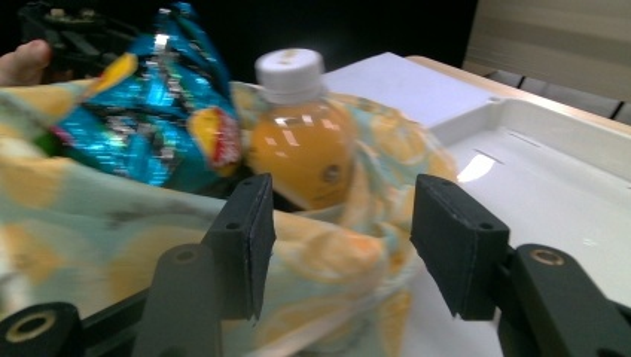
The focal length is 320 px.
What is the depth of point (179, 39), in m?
0.171
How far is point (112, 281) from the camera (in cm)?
10.5
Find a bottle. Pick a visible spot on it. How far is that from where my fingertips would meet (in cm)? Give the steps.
Where the fingertips would meet: at (340, 196), depth: about 11.2 cm
Bottle: at (301, 150), depth: about 15.6 cm
Forward = object depth - fingertip depth = 15.6 - 11.2 = 4.4 cm
Right of the fingertips: about -1.5 cm
Down from the fingertips: about -1.9 cm
Total distance = sqrt(forward^2 + right^2 + down^2) = sqrt(4.4^2 + (-1.5)^2 + (-1.9)^2) = 5.0 cm
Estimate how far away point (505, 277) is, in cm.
6.7
